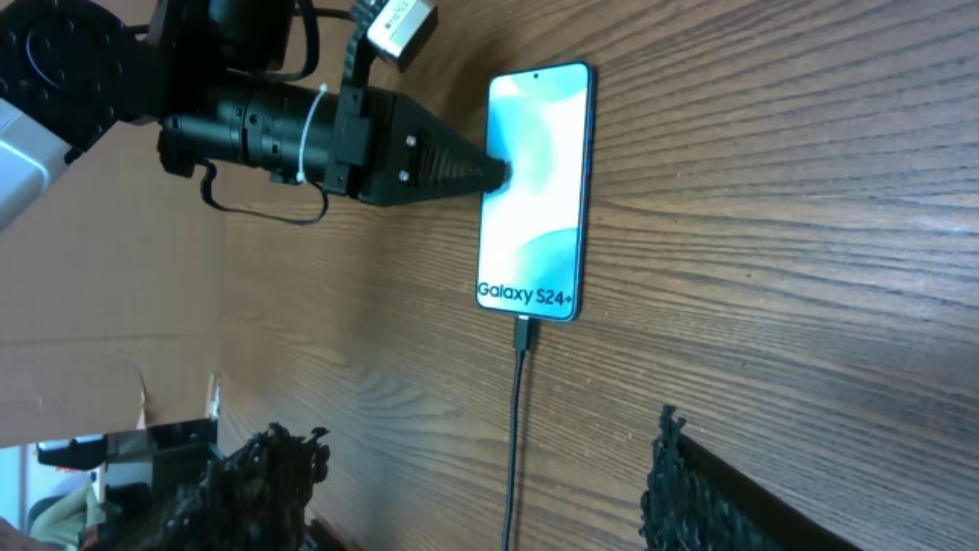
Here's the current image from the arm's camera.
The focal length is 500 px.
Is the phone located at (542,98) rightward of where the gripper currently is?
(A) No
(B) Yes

B

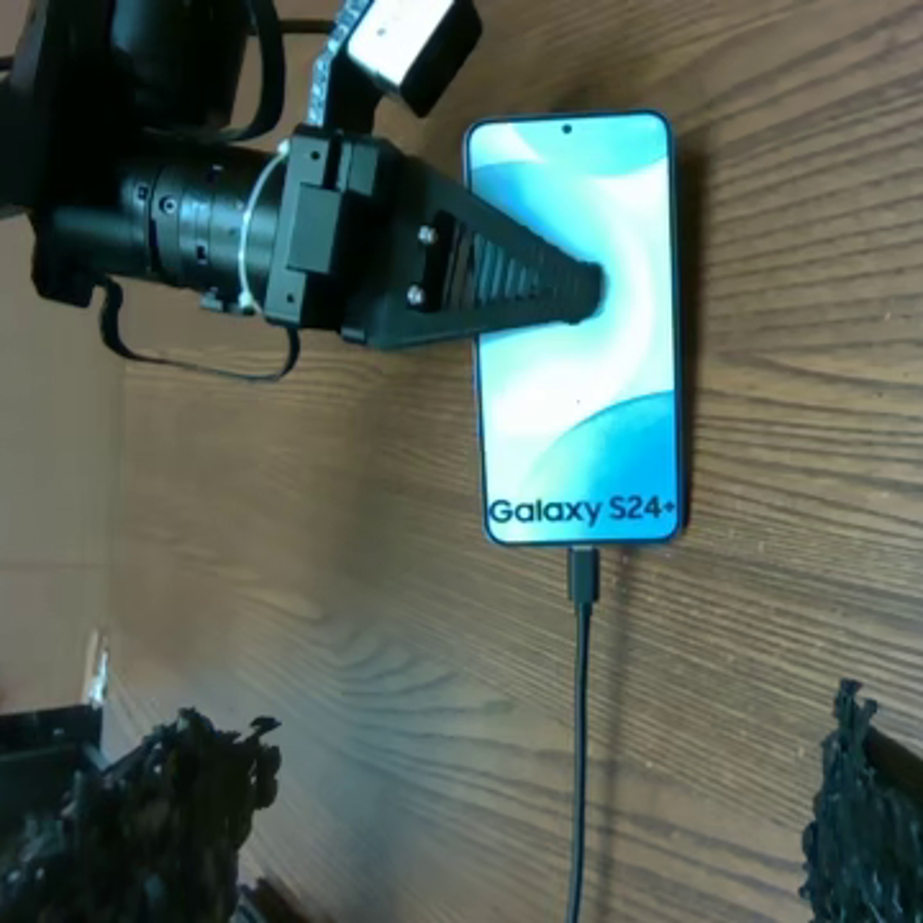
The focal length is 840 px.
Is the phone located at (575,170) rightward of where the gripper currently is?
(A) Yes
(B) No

A

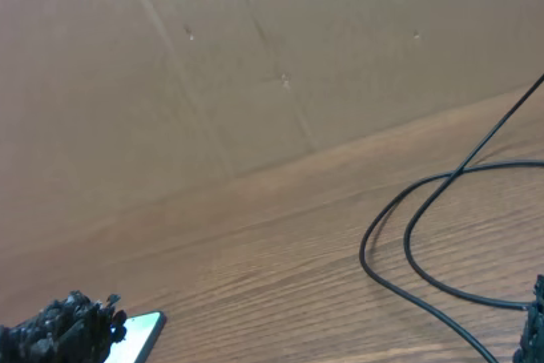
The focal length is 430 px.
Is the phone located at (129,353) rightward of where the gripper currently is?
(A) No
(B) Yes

A

